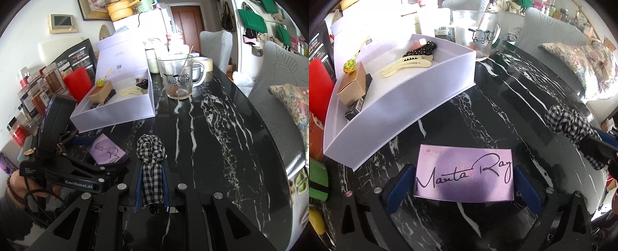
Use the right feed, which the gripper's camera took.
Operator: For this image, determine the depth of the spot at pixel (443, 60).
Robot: around 0.190m
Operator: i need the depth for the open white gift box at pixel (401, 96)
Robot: around 0.103m
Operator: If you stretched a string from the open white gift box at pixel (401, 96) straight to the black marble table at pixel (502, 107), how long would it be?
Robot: around 0.124m
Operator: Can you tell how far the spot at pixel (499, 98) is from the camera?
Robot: around 0.162m
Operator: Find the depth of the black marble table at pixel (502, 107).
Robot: around 0.153m
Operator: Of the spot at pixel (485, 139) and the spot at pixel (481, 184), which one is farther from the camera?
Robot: the spot at pixel (485, 139)
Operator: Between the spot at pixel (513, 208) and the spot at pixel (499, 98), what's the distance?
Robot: around 0.143m
